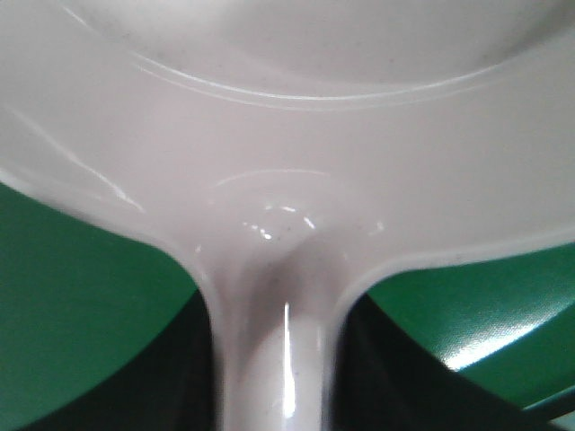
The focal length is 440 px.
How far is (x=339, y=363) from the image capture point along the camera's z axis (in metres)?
0.079

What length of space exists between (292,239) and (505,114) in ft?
0.192

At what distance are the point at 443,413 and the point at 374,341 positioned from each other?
1.5 centimetres

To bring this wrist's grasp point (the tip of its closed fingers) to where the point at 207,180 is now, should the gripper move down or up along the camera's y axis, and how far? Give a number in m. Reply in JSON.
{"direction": "up", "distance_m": 0.034}

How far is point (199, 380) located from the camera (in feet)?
0.238

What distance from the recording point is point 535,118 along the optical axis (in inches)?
4.08

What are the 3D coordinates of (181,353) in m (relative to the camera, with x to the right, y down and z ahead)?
(-0.016, 0.027, 0.077)

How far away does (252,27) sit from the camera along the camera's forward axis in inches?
4.27

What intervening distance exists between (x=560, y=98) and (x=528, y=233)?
38 millimetres

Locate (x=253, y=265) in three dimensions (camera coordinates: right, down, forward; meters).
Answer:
(-0.005, 0.015, 0.099)

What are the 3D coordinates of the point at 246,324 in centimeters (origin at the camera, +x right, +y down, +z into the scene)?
(-0.6, 2.7, 9.2)

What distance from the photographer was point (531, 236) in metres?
0.125

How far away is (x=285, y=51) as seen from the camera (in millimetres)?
110

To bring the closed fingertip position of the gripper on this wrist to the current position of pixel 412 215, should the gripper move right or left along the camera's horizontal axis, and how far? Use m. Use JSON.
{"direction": "right", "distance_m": 0.032}

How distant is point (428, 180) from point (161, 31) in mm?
74

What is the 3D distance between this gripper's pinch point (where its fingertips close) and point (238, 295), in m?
0.012

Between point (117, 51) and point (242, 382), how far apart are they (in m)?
0.084

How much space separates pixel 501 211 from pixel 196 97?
8.0 cm

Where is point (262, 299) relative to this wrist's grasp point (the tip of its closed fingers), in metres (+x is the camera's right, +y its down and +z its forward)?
(-0.003, -0.006, -0.016)

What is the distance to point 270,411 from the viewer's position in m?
0.116

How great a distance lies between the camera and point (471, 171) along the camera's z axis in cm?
10.5

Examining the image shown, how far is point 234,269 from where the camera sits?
3.94 inches
